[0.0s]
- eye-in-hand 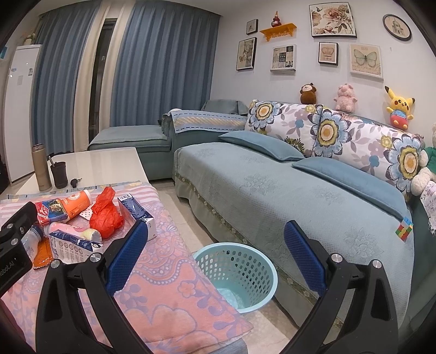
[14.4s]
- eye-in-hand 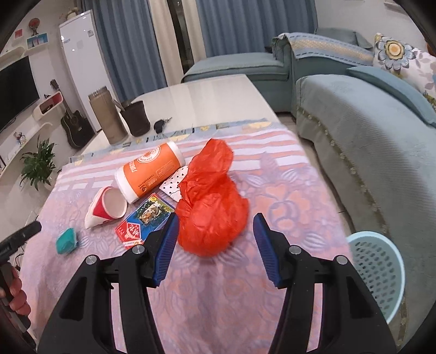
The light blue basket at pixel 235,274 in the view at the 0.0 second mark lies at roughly 57 centimeters from the camera.
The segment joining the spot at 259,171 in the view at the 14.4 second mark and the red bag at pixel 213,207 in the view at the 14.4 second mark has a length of 12 centimeters.
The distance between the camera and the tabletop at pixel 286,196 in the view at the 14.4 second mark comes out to 21 centimeters.
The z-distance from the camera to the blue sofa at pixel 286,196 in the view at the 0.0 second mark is 56 centimeters.
